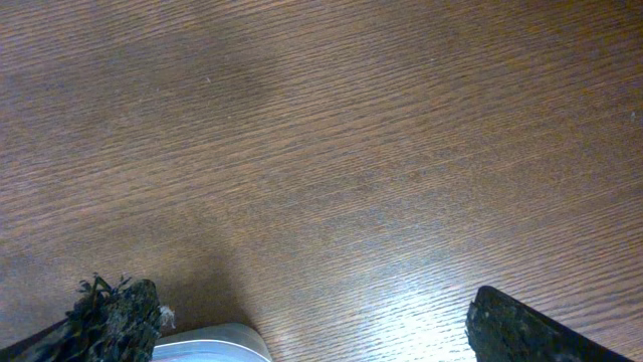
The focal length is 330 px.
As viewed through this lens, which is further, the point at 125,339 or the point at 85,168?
the point at 85,168

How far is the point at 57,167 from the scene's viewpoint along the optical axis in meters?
0.199

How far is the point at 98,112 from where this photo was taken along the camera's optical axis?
0.200m

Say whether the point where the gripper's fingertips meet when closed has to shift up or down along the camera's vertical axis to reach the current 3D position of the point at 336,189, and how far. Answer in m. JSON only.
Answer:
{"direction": "up", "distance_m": 0.029}

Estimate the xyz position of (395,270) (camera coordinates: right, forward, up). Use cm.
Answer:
(5.1, 21.6, -6.0)

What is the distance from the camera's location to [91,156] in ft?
0.656

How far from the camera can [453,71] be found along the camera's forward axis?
217mm

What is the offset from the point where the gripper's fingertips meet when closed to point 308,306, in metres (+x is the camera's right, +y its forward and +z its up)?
(-0.006, 0.118, -0.047)

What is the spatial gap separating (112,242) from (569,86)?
1.053ft

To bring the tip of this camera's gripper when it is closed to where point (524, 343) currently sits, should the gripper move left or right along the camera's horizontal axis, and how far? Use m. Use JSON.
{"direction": "right", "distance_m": 0.046}

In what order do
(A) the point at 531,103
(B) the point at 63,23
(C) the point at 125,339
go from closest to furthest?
(C) the point at 125,339
(B) the point at 63,23
(A) the point at 531,103

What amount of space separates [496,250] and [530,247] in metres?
0.025

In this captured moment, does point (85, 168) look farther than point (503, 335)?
Yes

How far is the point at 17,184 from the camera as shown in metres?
0.197

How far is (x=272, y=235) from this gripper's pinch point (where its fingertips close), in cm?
11.8

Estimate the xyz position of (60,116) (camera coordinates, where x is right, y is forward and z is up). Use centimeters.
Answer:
(-15.8, 19.8, 3.9)

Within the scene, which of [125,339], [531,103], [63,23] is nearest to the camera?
[125,339]

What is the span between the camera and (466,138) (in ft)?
0.718

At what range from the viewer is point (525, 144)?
0.730ft

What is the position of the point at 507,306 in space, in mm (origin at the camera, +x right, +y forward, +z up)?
(46, 79, -31)

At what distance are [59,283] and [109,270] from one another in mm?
30

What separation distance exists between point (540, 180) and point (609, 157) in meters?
0.054

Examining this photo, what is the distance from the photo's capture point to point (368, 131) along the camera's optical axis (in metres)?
0.213

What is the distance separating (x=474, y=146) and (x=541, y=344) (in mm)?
173

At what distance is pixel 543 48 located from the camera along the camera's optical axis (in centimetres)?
22.2

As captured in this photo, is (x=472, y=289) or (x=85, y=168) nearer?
(x=85, y=168)

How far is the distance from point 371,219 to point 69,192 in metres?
0.190
